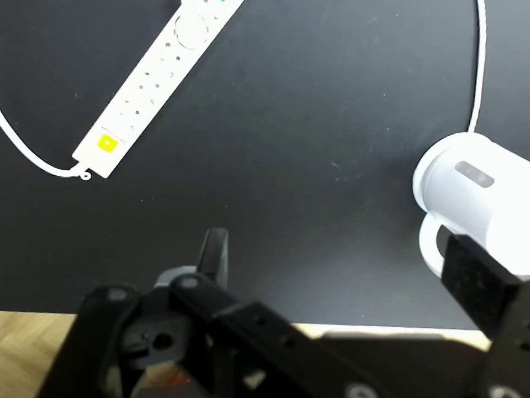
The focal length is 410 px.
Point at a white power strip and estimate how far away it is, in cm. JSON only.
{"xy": [201, 17], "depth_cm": 45.7}
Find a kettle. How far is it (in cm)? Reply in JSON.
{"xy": [488, 195], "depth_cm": 46.9}
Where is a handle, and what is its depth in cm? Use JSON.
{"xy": [432, 224], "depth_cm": 58.3}
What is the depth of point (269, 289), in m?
0.668
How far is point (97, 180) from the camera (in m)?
0.551
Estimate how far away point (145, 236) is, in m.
0.597
